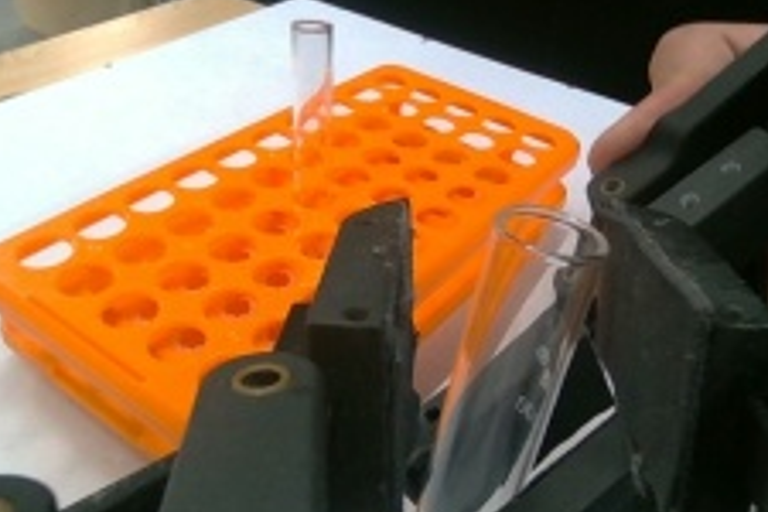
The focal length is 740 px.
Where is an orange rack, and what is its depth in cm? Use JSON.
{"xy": [145, 288], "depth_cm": 24.6}
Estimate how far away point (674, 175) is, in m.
0.139
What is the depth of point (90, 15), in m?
1.901
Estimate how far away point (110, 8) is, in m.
1.832
